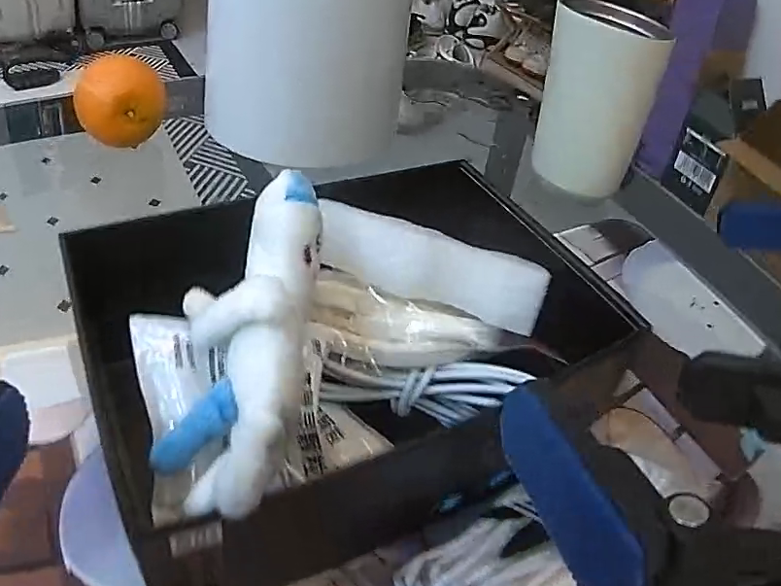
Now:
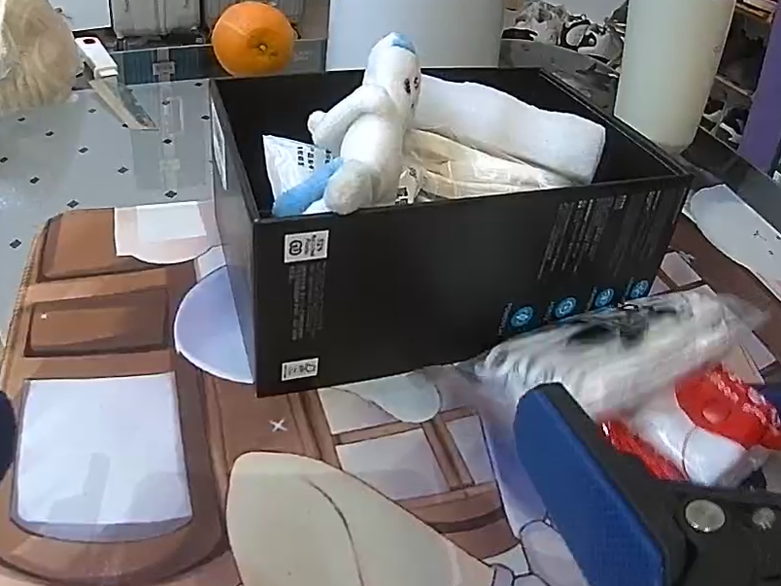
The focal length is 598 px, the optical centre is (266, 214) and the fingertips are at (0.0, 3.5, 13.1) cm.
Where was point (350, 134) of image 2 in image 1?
[238, 345]
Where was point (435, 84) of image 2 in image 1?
[340, 214]
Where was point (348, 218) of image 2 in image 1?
[240, 508]
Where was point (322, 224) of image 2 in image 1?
[214, 520]
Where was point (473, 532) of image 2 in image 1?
out of view
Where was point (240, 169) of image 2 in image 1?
[104, 394]
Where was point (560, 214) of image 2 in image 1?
[499, 423]
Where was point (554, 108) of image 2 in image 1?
[487, 244]
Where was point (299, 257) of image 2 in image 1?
[189, 549]
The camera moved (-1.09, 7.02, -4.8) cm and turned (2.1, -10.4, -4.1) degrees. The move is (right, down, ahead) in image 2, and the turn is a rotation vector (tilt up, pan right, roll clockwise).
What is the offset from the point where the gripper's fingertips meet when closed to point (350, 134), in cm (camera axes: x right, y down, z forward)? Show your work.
Same point in image 1: (238, 345)
Lens distortion: small
With the camera's turn undone = (238, 345) rotated by (-2.1, 10.4, 4.1) degrees = (337, 371)
Parallax in y = 371 - 134 = 237 px
Pixels from centre = 371 - 214 = 157 px
Depth = (focal length × move down - pixels from centre × move ahead) / parallax = (598 × 7.02 - 157 × (-4.8)) / 237 = (4197.96 - (-753.6)) / 237 = 4951.56 / 237 = 20.9 cm
Right of the camera = (x - centre x) × depth / focal length = (350 - 266) × 20.9 / 598 = 2.9 cm
Down from the camera = (y - centre y) × depth / focal length = (134 - 214) × 20.9 / 598 = -2.8 cm
From the fingertips = (right, down, depth) - fingertips = (2.9, -2.8, 20.9) - (0.0, 3.5, 13.1) = (2.9, -6.3, 7.8) cm
If I closed now, would that point be between the fingertips? no
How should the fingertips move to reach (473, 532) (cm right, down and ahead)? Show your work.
Same point in image 1: out of view, so can't triangulate
Depth ≈ 15.5 cm
Right of the camera ≈ 6.3 cm
Down from the camera ≈ 9.6 cm
From the fingertips = (right, down, depth) - fingertips = (6.3, 9.6, 15.5) - (0.0, 3.5, 13.1) = (6.3, 6.1, 2.4) cm
If I closed now, would that point be between the fingertips? no
